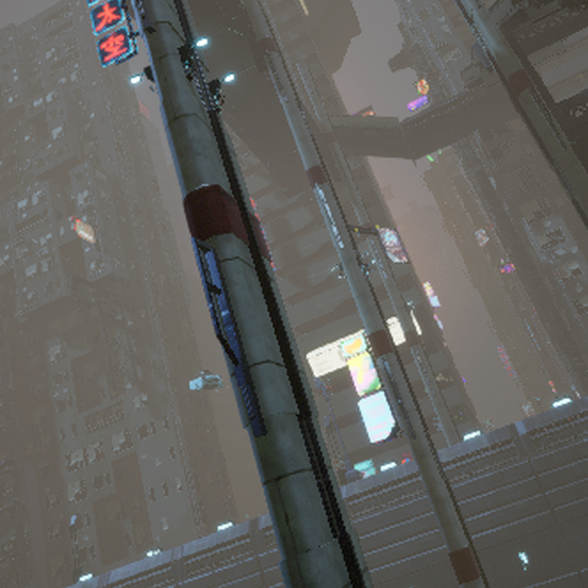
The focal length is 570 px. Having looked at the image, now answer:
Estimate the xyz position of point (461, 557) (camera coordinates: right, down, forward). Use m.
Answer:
(6.36, 9.82, 21.77)

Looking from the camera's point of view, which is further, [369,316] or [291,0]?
[291,0]

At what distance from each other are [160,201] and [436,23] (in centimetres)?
4142

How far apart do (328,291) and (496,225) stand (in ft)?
58.2

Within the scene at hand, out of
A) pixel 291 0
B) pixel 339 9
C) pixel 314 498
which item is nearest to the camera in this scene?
pixel 314 498

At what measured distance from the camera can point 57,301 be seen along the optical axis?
6386 cm

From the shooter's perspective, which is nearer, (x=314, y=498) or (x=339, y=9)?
(x=314, y=498)

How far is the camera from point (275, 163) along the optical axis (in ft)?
165

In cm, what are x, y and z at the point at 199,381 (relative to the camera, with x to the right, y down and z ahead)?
(-649, 593, 4036)

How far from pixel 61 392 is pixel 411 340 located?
137ft

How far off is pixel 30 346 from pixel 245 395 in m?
64.4

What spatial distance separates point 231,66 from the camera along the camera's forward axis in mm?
37773

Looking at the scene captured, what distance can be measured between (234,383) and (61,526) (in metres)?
58.8

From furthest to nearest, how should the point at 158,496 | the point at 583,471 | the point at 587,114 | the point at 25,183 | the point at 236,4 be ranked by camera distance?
the point at 25,183 > the point at 158,496 > the point at 236,4 > the point at 583,471 > the point at 587,114

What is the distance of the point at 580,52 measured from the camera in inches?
1872

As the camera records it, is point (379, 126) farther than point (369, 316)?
Yes

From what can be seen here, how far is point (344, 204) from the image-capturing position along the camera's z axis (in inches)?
2136

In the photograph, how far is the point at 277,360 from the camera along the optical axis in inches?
399

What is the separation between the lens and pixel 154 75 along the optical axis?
12240 millimetres

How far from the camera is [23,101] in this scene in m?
75.3

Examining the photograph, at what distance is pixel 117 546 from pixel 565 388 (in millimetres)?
50180

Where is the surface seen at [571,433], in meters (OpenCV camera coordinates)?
(16.39, 8.08, 33.19)

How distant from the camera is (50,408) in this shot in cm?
6363
